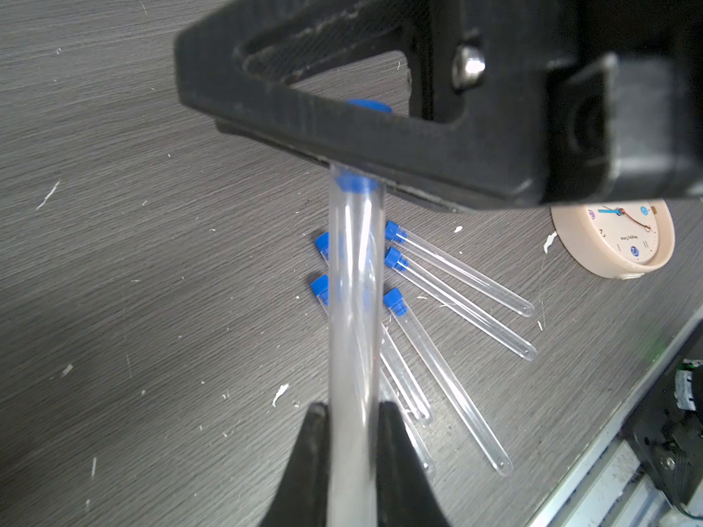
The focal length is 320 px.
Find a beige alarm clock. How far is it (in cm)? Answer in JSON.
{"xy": [619, 237], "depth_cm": 33.1}
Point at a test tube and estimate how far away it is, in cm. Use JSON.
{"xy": [471, 417], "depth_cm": 25.9}
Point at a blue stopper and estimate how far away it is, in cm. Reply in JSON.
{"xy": [394, 301], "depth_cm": 26.1}
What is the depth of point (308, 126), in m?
0.062
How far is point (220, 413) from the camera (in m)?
0.216
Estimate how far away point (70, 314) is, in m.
0.211
